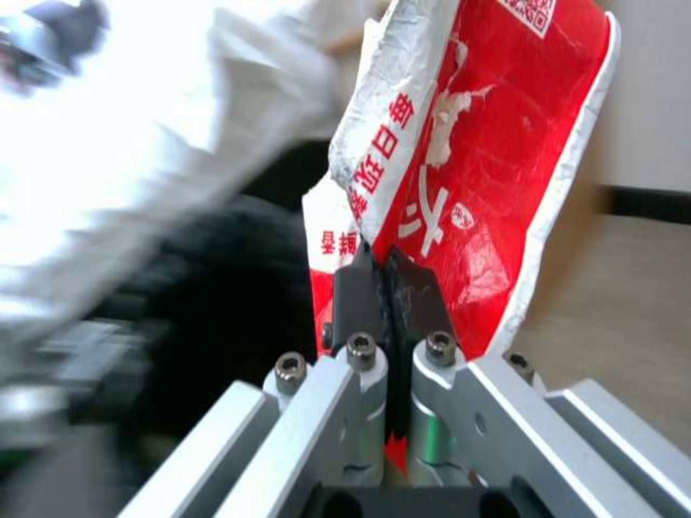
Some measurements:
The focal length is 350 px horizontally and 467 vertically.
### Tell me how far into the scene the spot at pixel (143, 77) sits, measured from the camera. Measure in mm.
About 568 mm from the camera.

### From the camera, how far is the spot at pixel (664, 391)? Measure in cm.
50.1 cm from the camera.

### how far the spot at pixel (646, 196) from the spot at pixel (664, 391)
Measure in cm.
Estimated: 36.3 cm.

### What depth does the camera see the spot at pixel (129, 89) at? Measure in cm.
Around 57.3 cm.

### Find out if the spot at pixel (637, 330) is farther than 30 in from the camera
No

